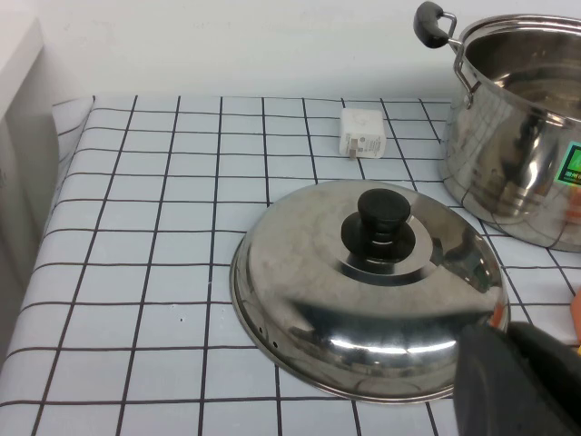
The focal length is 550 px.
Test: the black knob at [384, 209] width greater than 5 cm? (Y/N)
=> N
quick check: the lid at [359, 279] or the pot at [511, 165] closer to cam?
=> It's the lid.
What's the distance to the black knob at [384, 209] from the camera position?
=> The depth is 37.4 cm.
